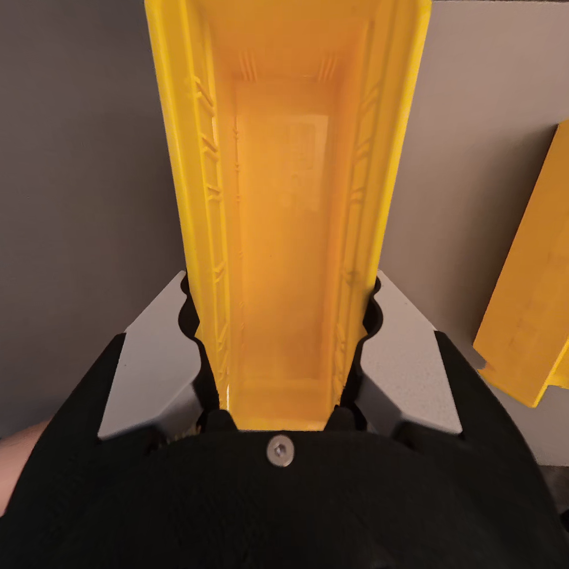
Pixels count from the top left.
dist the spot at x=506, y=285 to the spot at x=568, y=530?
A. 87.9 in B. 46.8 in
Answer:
A
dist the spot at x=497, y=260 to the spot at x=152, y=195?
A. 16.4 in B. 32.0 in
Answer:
A
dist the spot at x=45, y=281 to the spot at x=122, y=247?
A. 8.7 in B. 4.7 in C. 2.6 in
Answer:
B
